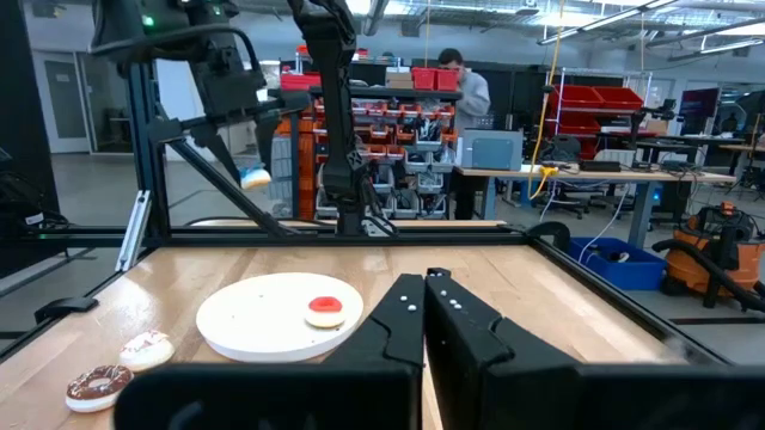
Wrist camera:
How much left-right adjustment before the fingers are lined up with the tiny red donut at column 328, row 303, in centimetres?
I'd say 8.0 centimetres to the left.
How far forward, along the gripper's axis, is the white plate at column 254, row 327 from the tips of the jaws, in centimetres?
Still 27.4 centimetres.
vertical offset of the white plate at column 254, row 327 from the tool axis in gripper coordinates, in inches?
It's 8.6 inches down in the gripper's frame.
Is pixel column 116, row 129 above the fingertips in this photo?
Yes.
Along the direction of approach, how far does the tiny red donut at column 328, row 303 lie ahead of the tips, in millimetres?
It's 308 millimetres.
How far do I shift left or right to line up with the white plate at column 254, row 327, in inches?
Looks like 6.4 inches to the left.
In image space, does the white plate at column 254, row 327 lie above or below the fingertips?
The white plate at column 254, row 327 appears below the fingertips in the image.
